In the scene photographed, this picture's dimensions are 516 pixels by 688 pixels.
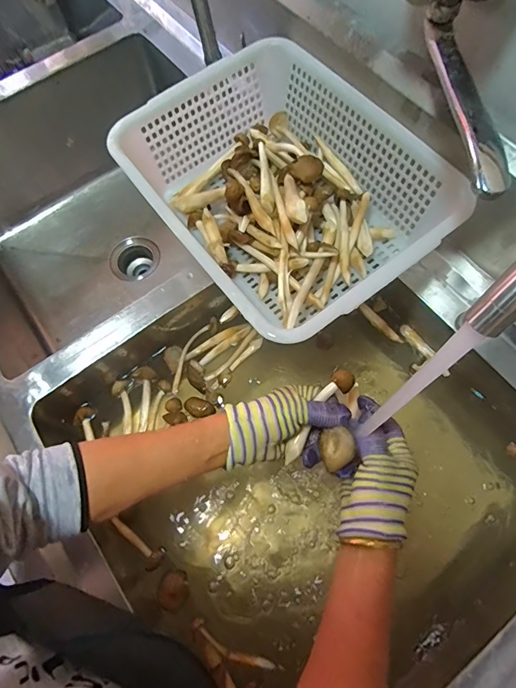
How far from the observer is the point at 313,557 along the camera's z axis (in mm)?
487

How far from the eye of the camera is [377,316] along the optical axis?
60.2 centimetres

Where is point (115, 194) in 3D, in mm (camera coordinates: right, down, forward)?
(-341, -359, 955)

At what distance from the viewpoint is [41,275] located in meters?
0.92

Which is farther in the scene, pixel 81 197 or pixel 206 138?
pixel 81 197

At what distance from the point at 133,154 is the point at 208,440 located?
1.347 ft

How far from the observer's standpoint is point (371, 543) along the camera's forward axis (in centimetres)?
34.4

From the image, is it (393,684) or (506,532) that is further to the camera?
(506,532)

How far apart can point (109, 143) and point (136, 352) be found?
0.29m

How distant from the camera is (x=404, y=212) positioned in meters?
0.53

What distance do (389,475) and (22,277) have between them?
0.92 metres

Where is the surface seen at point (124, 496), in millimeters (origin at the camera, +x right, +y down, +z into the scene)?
(-116, 133, 347)

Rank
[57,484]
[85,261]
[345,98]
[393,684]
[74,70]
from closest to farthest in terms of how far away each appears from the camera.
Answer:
[57,484], [393,684], [345,98], [74,70], [85,261]

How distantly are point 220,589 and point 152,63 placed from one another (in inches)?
36.99

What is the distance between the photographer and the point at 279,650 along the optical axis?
17.88 inches

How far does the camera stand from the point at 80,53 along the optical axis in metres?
0.74

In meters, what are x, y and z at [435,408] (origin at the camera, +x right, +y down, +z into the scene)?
(0.241, 0.088, 0.543)

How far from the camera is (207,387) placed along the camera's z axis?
58.0 centimetres

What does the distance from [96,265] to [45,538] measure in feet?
2.27

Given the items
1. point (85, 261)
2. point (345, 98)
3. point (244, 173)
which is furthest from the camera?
point (85, 261)

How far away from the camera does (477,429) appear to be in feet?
1.81

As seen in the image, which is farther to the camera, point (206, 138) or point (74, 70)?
point (74, 70)

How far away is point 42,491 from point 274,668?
1.106 feet
